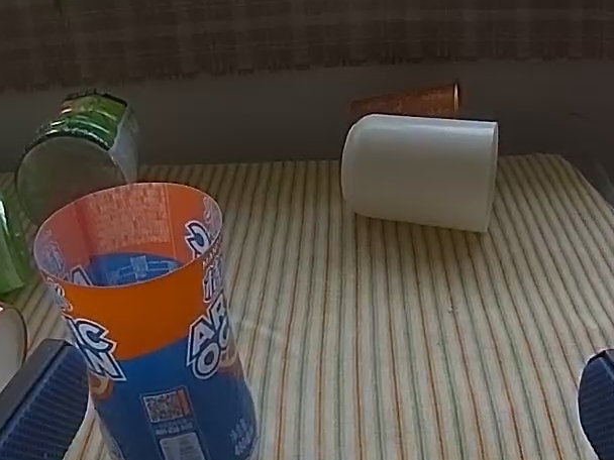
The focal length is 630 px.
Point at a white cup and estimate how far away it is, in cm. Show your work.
Location: (420, 170)
Opposite edges: (341, 163), (494, 178)
Apparent size = sqrt((494 - 341)^2 + (178 - 163)^2) = 154 px
Physical size: about 9.9 cm
Depth = focal length * physical size / apparent size = 630 * 9.9 / 154 = 40.5 cm
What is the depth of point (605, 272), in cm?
36.4
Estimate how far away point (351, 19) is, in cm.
51.0
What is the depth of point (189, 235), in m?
0.232
